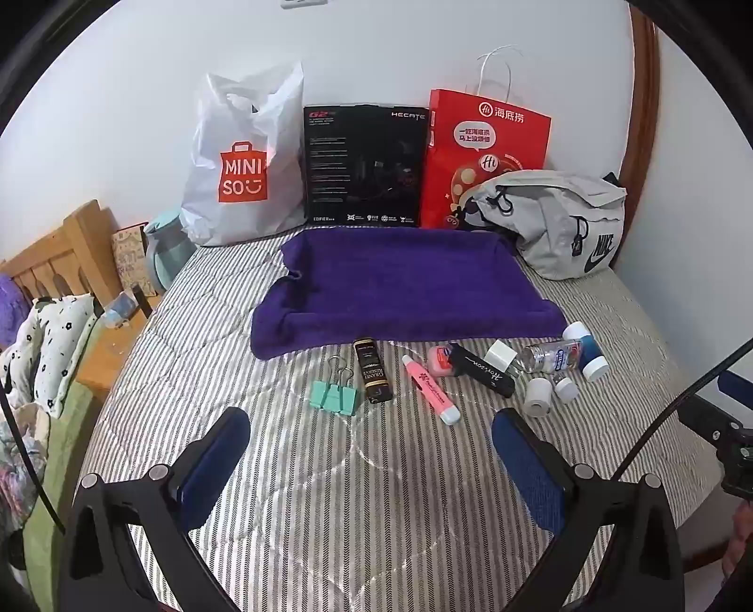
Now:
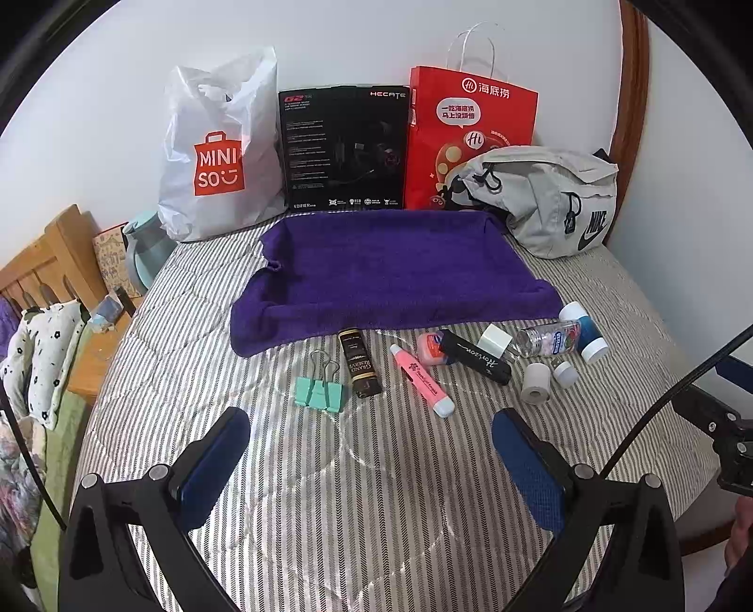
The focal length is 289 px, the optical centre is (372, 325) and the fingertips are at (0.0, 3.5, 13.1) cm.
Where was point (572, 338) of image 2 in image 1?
[574, 356]
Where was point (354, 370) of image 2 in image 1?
[367, 377]
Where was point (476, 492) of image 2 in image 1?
[478, 496]
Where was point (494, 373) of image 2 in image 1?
[499, 385]
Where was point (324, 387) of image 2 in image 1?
[338, 391]
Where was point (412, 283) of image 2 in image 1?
[424, 299]
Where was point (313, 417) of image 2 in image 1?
[326, 419]
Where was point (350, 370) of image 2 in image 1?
[363, 377]
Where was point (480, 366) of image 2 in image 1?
[485, 379]
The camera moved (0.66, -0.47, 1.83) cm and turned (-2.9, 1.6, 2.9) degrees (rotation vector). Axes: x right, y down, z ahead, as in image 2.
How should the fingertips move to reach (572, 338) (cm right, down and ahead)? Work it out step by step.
In image 1: (574, 356)
Lens distortion: too large to triangulate
Depth by eye: about 27.0 cm
Right of the camera: about 22.7 cm
Down from the camera: about 1.4 cm
Offset = (right, down, depth) - fingertips = (22.7, 1.4, 27.0) - (0.0, 3.5, 13.1) = (22.7, -2.1, 13.9) cm
Between the fingers? no
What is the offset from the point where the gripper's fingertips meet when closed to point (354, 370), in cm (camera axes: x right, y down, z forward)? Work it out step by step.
In image 1: (367, 377)
Lens distortion: small
With the camera's turn undone = (367, 377) rotated by (2.9, -1.6, -2.9) degrees = (361, 362)
Disparity in y = 362 - 370 = -8 px, too small to triangulate
Depth by eye: about 26.5 cm
Right of the camera = (x - centre x) * depth / focal length = (354 - 372) * 26.5 / 289 = -1.7 cm
Down from the camera = (y - centre y) * depth / focal length = (370 - 325) * 26.5 / 289 = 4.1 cm
Offset = (right, down, depth) - fingertips = (-1.7, 4.1, 26.5) - (0.0, 3.5, 13.1) = (-1.7, 0.6, 13.4) cm
Between the fingers? no
